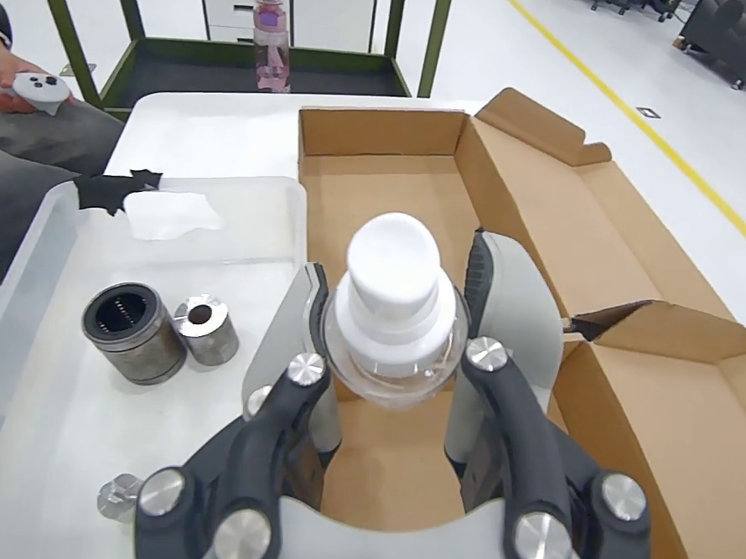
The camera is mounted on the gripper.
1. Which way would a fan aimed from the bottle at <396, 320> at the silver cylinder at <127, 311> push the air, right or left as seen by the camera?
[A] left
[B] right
[A]
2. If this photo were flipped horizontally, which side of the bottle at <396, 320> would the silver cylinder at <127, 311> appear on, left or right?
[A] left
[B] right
[B]
